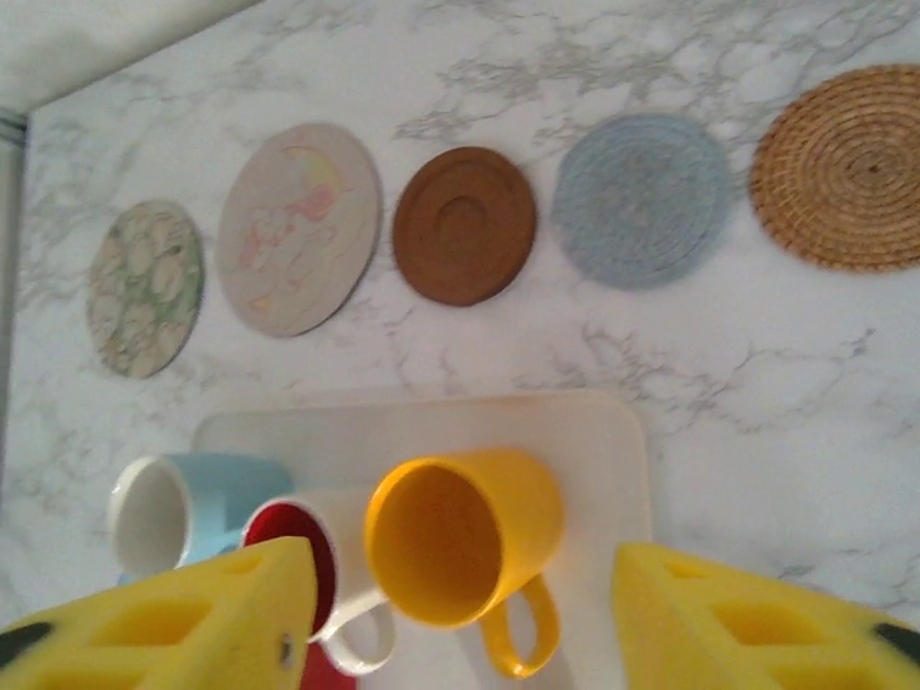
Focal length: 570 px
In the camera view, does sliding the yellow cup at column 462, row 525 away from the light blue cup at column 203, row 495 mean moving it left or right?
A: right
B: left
A
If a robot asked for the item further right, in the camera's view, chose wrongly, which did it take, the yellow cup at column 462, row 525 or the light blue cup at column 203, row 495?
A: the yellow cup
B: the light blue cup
B
